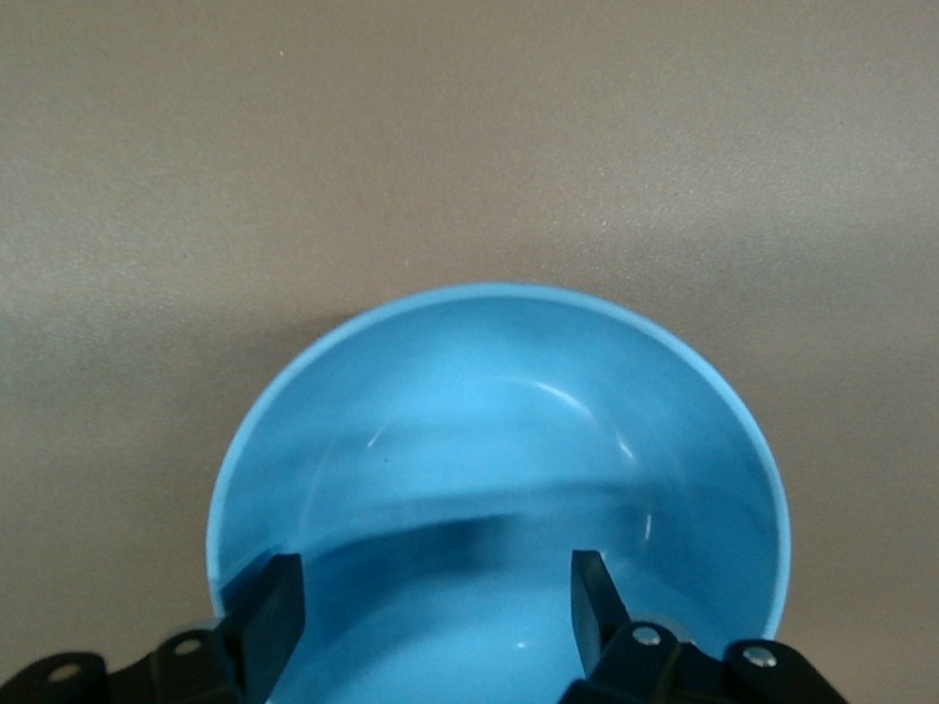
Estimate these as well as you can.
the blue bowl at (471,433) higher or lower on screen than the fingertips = higher
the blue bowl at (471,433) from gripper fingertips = 42 millimetres
